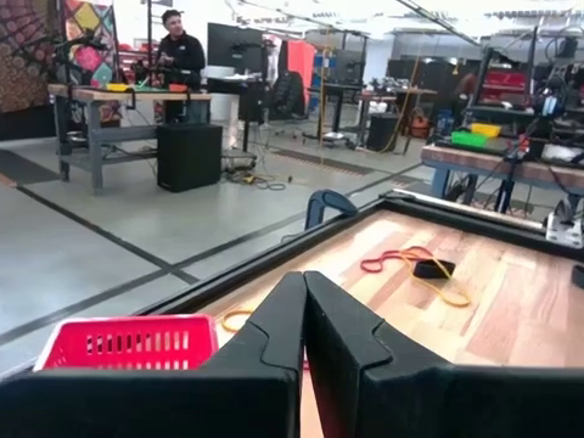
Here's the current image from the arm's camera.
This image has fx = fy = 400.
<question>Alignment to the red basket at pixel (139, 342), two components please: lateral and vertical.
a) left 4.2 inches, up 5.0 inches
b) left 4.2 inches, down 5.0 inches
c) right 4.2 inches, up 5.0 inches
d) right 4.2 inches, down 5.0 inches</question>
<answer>b</answer>
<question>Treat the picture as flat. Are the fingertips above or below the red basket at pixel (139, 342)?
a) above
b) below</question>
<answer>a</answer>
